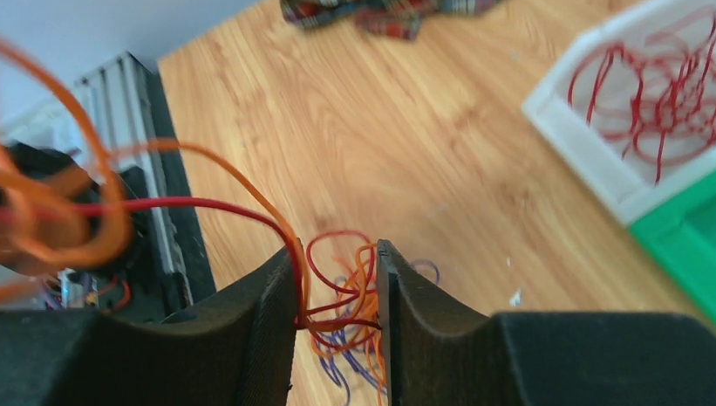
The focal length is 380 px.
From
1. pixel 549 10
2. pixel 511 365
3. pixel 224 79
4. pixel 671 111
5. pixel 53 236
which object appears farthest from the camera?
pixel 224 79

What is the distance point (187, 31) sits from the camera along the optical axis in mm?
540

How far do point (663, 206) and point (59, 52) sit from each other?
683mm

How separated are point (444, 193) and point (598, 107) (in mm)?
139

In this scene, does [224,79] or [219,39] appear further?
[219,39]

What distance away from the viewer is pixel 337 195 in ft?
1.16

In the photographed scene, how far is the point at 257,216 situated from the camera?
0.36m

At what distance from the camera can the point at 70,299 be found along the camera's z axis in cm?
38.8

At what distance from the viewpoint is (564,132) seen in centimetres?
28.1

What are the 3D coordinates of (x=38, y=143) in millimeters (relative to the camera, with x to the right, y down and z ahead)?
(-437, -81, 504)

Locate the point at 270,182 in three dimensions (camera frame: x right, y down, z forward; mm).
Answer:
(-89, -21, 380)

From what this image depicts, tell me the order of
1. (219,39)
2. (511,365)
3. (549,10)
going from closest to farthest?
(511,365)
(549,10)
(219,39)

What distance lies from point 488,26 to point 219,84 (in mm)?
318

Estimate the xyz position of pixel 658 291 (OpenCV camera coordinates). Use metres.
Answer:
(0.208, 0.061, 0.259)

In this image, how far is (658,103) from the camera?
299 mm

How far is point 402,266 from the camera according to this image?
0.11 m

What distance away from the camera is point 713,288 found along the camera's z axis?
22.0 centimetres

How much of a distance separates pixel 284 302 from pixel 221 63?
1.459ft

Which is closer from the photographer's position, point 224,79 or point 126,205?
point 126,205

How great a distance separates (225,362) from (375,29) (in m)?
0.42

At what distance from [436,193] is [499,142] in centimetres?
7.2

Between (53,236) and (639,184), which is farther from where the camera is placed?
(53,236)

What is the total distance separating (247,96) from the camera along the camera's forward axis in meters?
0.44
